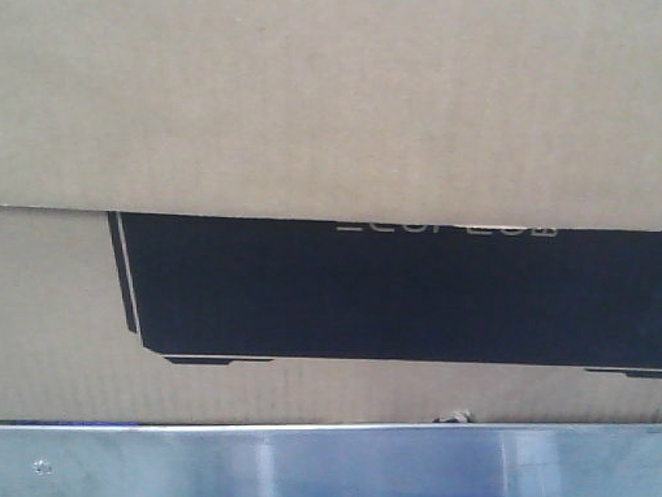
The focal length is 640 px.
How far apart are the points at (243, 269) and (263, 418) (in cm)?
8.1
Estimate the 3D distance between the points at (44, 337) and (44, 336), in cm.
0.1
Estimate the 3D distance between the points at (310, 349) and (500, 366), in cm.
8.2
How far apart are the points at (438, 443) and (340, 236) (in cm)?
11.7
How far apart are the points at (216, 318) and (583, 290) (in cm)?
14.9
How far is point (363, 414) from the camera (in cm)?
29.2
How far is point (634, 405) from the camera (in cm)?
28.9
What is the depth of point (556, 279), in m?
0.253
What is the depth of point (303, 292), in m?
0.257
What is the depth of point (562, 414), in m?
0.293
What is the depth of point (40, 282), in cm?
25.4
